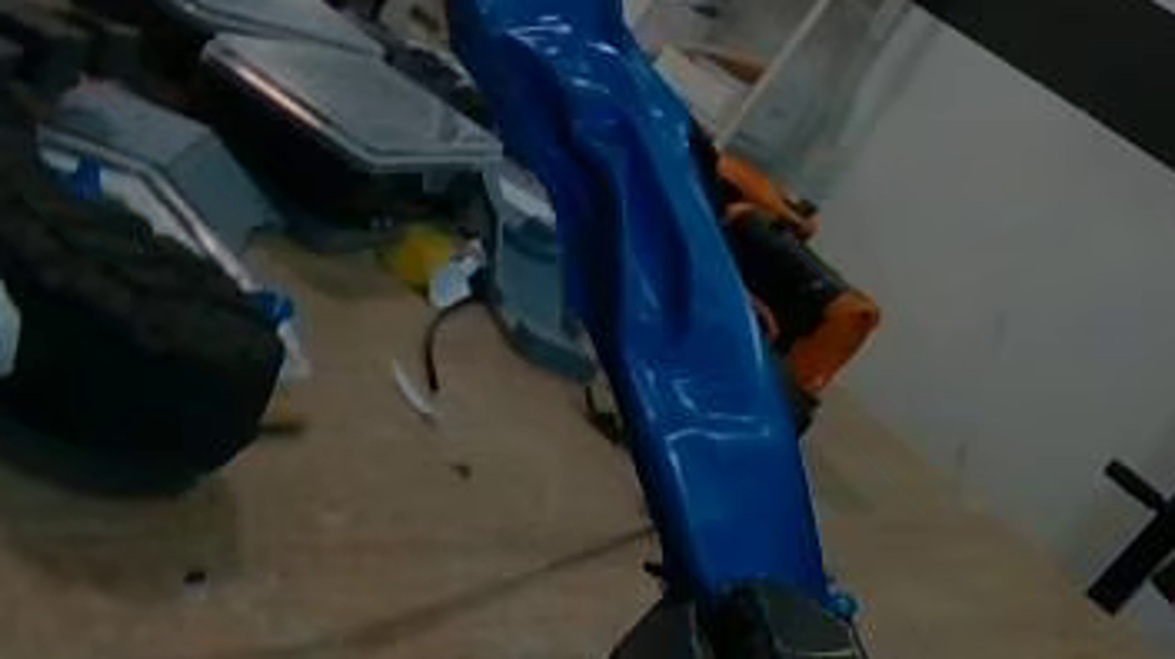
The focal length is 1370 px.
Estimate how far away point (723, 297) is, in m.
0.128
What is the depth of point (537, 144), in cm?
13.3
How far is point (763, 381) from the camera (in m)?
0.127
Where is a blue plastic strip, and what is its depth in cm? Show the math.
Pixel: (590, 118)
Opposite edges: (518, 157), (671, 93)
Apparent size = √((671 - 518)² + (157 - 93)²) = 166 px
Physical size ≈ 1.6 cm
Distance = focal length × physical size / apparent size = 1370 × 1.6 / 166 = 13.2 cm
